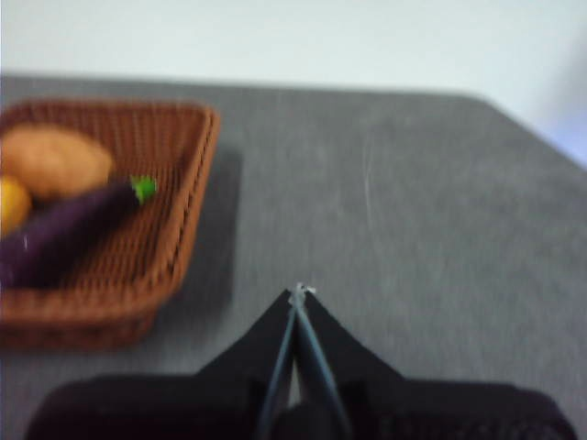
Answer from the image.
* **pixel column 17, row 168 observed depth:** 303 millimeters
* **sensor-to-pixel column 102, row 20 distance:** 625 millimeters
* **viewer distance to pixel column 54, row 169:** 304 millimeters
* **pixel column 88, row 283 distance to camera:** 279 millimeters
